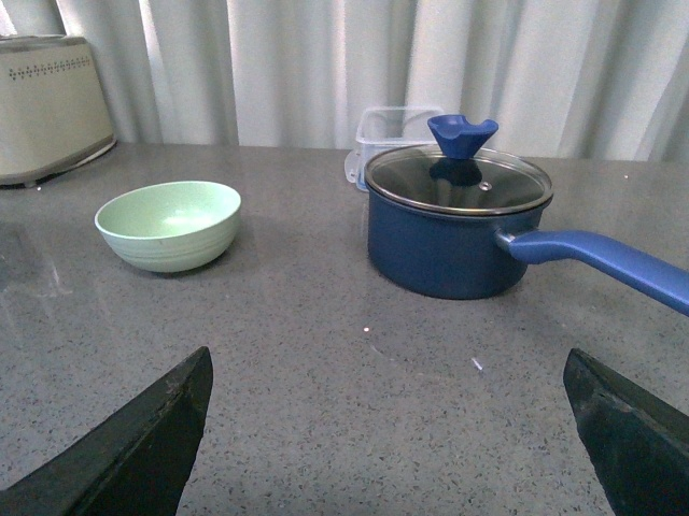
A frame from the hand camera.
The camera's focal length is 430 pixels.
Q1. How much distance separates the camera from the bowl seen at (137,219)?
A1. 43.9 cm

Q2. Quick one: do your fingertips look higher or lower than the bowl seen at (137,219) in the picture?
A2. lower

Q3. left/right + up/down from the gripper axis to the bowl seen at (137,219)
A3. 22.3 cm to the left, then 11.2 cm down

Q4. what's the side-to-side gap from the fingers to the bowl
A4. 22.3 cm to the left

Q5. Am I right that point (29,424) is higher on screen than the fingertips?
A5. no

